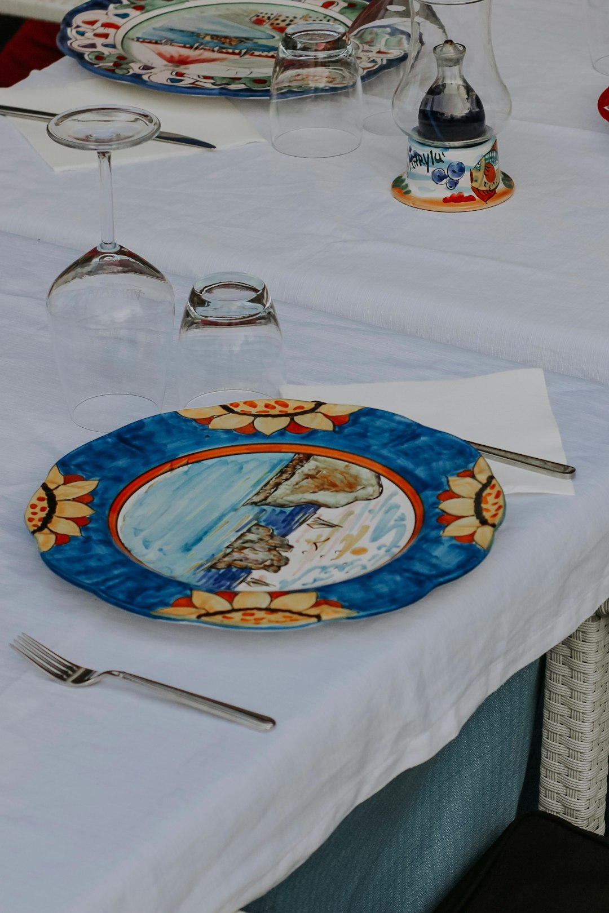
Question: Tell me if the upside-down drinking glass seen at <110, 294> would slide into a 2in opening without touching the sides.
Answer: no

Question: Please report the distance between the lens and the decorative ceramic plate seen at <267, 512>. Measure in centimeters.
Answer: Close to 112.4cm.

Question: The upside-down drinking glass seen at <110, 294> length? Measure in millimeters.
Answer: Maybe 223mm.

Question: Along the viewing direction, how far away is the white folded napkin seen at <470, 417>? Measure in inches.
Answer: About 48.6in.

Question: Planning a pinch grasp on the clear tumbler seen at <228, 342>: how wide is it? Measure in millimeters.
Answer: Best guess: 71mm.

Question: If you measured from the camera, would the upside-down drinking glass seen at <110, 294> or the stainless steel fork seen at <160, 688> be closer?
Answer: The stainless steel fork sits closer.

